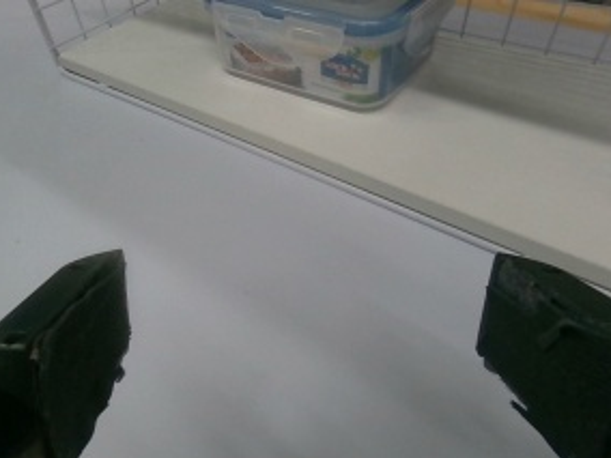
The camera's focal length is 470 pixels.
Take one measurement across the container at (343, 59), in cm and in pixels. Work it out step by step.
True size: about 11.9 cm
Edge pixels: (222, 54), (427, 54)
Size in the image = 427 - 222 = 205 px
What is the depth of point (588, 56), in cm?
29.3
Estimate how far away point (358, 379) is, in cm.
16.5
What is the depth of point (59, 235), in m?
0.229
